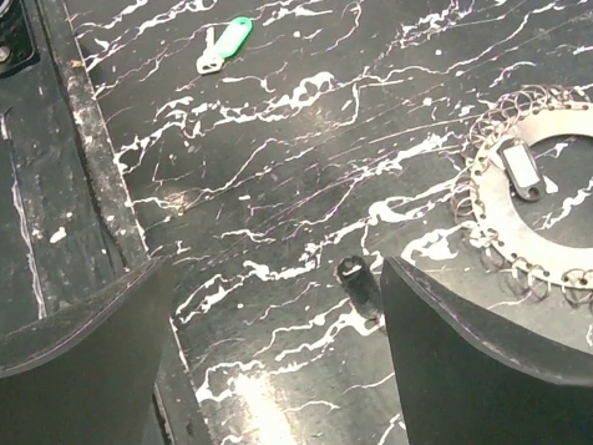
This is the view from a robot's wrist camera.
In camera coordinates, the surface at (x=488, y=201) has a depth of 35.5 centimeters.
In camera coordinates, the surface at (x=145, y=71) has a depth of 45.8 centimeters.
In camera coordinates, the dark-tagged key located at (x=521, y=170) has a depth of 35.3 centimeters.
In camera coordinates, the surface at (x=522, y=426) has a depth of 6.6 centimeters.
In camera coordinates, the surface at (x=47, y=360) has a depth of 7.2 centimeters.
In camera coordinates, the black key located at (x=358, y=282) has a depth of 35.2 centimeters.
